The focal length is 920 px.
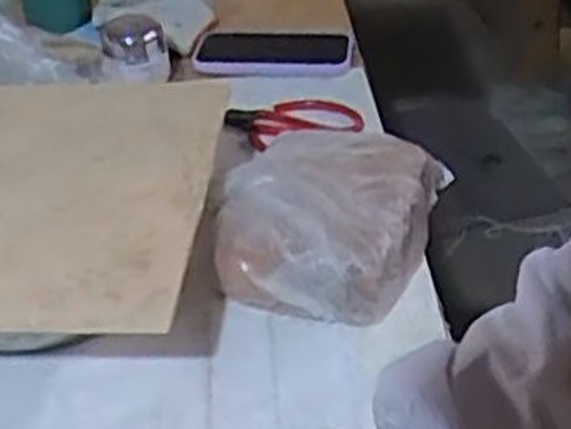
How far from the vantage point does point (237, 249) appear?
0.602m

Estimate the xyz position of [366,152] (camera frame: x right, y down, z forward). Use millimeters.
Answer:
(60, -46, 683)

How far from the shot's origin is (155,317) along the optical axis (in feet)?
1.689

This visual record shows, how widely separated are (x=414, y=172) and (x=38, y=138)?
275mm

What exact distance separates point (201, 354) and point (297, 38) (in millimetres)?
442

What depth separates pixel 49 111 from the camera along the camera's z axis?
0.713 metres

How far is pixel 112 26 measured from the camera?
2.970ft

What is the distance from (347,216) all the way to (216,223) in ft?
0.288

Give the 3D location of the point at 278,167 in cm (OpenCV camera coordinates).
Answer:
(-0.5, -3.3, 66.6)

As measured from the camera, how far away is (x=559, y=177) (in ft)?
6.656

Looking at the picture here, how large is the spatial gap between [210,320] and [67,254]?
12.1 cm

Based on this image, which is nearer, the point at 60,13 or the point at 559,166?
the point at 60,13

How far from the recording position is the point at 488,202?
6.420 ft

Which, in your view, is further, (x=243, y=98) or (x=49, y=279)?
(x=243, y=98)

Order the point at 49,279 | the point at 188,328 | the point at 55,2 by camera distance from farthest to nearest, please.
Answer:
the point at 55,2 > the point at 188,328 > the point at 49,279

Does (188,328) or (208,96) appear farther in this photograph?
(208,96)

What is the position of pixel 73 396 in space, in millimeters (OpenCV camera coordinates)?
(-129, 111, 567)

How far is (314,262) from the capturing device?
57.7 cm

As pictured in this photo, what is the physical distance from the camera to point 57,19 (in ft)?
3.424

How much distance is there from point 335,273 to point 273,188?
0.096 metres

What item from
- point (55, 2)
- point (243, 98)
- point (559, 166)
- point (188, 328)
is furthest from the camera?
point (559, 166)

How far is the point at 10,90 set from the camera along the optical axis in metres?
0.737

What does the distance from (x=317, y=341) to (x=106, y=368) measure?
0.443 ft
